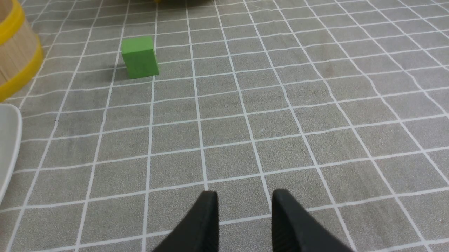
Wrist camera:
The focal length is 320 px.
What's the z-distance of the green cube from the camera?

around 36.6 cm

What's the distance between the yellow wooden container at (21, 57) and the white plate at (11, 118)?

around 11.2 cm

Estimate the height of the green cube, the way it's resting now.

around 3.6 cm

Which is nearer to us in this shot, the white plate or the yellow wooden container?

the white plate

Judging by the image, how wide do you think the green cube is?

around 3.6 cm

